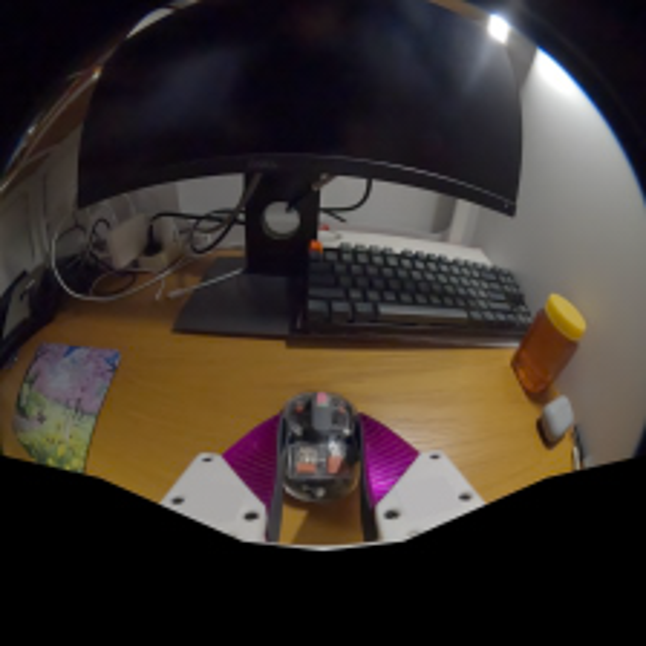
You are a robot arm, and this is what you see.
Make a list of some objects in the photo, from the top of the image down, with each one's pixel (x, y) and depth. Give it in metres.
1. white power adapter: [128, 240]; 0.338 m
2. black cable: [151, 246]; 0.383 m
3. black keyboard: [353, 289]; 0.276 m

